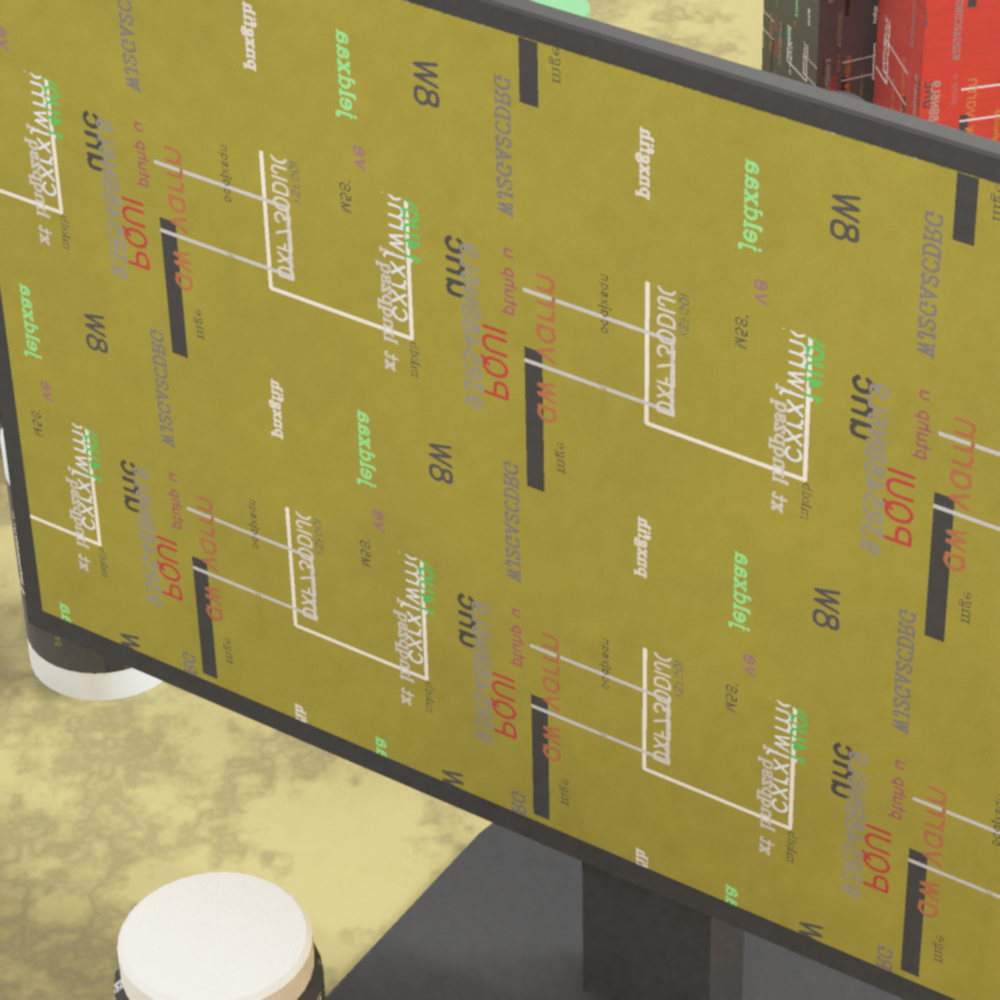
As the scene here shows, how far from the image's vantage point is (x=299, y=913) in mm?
1167

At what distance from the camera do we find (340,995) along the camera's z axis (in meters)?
1.314

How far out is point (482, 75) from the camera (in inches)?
42.41

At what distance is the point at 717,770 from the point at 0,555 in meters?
0.472

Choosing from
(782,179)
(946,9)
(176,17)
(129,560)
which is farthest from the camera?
(946,9)

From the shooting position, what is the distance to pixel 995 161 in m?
0.985

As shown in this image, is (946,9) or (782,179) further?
(946,9)

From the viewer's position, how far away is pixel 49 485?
131.5cm

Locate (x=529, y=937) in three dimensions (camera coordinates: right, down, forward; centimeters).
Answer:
(1.1, 16.9, 133.7)

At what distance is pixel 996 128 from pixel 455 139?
1.975 feet

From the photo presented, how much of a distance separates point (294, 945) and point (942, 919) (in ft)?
0.716

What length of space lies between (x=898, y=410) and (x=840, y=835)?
0.183 meters

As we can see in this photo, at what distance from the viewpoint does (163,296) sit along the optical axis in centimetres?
121.9

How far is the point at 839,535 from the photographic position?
3.600 feet

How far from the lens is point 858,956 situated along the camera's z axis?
3.937 ft

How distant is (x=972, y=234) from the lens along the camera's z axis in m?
1.003

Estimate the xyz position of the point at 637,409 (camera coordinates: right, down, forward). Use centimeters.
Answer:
(4.4, -2.9, 111.7)

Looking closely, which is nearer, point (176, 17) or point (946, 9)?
point (176, 17)

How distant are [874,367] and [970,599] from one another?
0.084m

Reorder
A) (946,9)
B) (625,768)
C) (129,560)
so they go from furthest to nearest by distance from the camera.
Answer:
(946,9), (129,560), (625,768)

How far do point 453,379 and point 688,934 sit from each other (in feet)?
0.785

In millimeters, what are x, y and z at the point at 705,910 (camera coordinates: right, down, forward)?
(73, 147, 1233)
